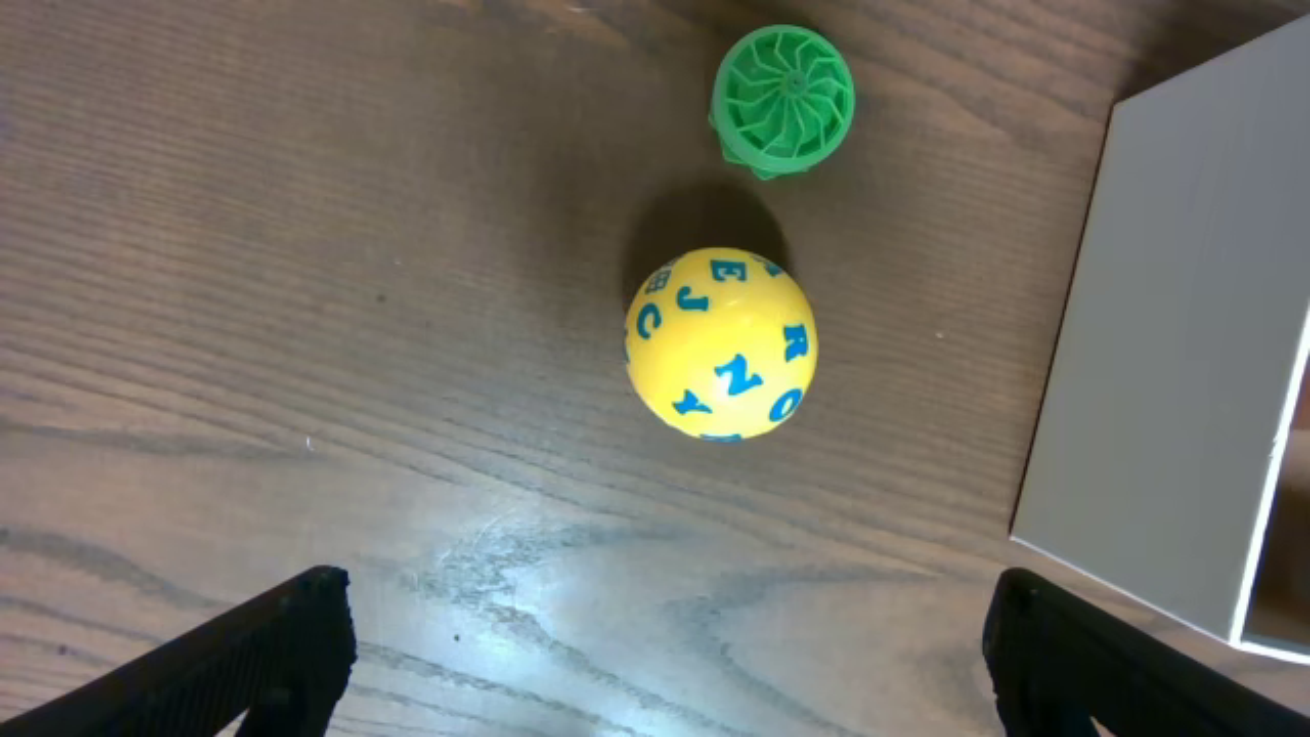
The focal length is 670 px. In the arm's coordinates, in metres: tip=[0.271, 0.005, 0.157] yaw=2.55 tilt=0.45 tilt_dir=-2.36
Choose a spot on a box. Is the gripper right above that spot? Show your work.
Box: pixel (1167, 480)
Going straight down, the gripper lands at: (618, 449)
Offset right in the image ≈ 0.168 m
Offset up in the image ≈ -0.001 m
Image right, in the arm's axes = (cos(yaw), sin(yaw)) = (cos(2.55), sin(2.55)) = (-0.830, 0.558)
Image up, in the arm's axes = (-sin(yaw), cos(yaw)) = (-0.558, -0.830)
Move = offset right · image right + offset up · image up = 0.168 · (-0.830, 0.558) + (-0.001) · (-0.558, -0.830) = (-0.139, 0.095) m
Goal = tip + move = (0.271, 0.005) + (-0.139, 0.095) = (0.132, 0.100) m
Distance to move = √((-0.139)² + 0.095²) = 0.168 m
Lined up (within 0.02 m)? 0.168 ≥ 0.02, so no
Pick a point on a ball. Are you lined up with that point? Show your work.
Ball: pixel (721, 340)
Going straight down, the gripper lands at: (618, 449)
Offset right in the image ≈ 0.029 m
Offset up in the image ≈ 0.041 m
Image right, in the arm's axes = (cos(yaw), sin(yaw)) = (cos(2.55), sin(2.55)) = (-0.830, 0.558)
Image up, in the arm's axes = (-sin(yaw), cos(yaw)) = (-0.558, -0.830)
Move = offset right · image right + offset up · image up = 0.029 · (-0.830, 0.558) + 0.041 · (-0.558, -0.830) = (-0.047, -0.018) m
Goal = tip + move = (0.271, 0.005) + (-0.047, -0.018) = (0.224, -0.013) m
Distance to move = √((-0.047)² + (-0.018)²) = 0.050 m
Lined up (within 0.02 m)? 0.050 ≥ 0.02, so no
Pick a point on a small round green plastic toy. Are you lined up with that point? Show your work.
Small round green plastic toy: pixel (784, 84)
Going straight down, the gripper lands at: (618, 449)
Offset right in the image ≈ 0.057 m
Offset up in the image ≈ 0.134 m
Image right, in the arm's axes = (cos(yaw), sin(yaw)) = (cos(2.55), sin(2.55)) = (-0.830, 0.558)
Image up, in the arm's axes = (-sin(yaw), cos(yaw)) = (-0.558, -0.830)
Move = offset right · image right + offset up · image up = 0.057 · (-0.830, 0.558) + 0.134 · (-0.558, -0.830) = (-0.122, -0.079) m
Goal = tip + move = (0.271, 0.005) + (-0.122, -0.079) = (0.149, -0.074) m
Distance to move = √((-0.122)² + (-0.079)²) = 0.145 m
Lined up (within 0.02 m)? 0.145 ≥ 0.02, so no
